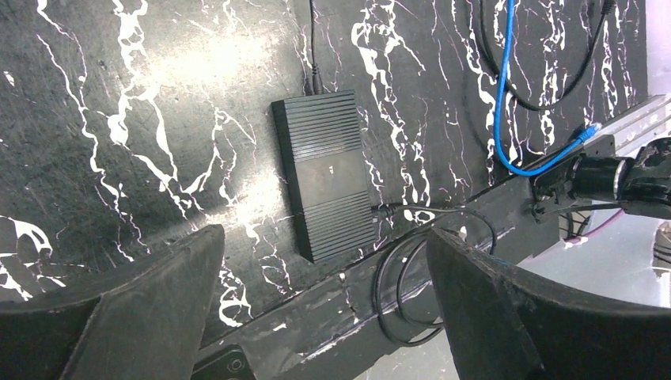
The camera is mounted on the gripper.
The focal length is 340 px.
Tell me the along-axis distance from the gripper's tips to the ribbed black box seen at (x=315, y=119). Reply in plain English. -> Projected onto the approach axis, the distance from the fingertips to the ribbed black box seen at (x=315, y=119) comes to 0.143 m.
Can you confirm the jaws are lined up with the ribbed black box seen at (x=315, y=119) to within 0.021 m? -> no
